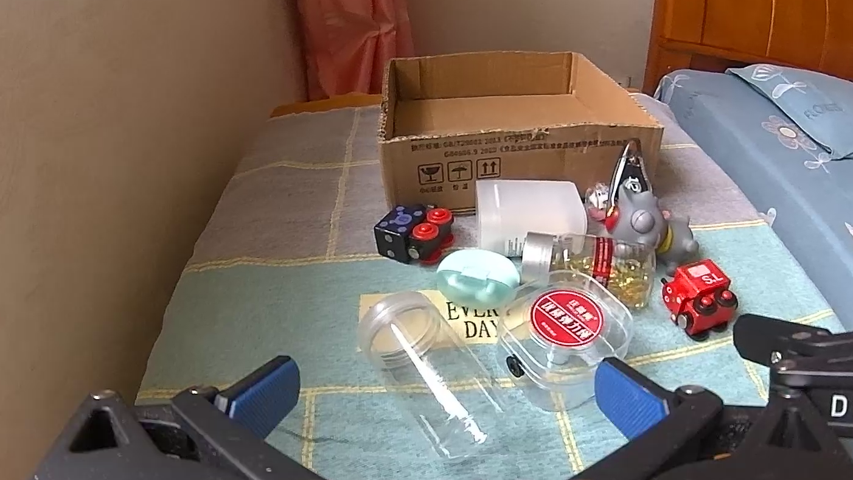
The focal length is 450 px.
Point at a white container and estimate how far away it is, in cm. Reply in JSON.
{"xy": [530, 213], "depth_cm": 33.3}
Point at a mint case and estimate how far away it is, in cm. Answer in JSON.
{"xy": [478, 280], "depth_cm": 30.9}
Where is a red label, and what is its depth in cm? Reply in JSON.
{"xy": [566, 332], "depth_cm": 24.9}
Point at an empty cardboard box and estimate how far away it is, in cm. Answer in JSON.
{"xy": [515, 137], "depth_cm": 35.3}
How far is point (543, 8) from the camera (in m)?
1.118
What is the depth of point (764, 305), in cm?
30.1
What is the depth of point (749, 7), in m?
0.908
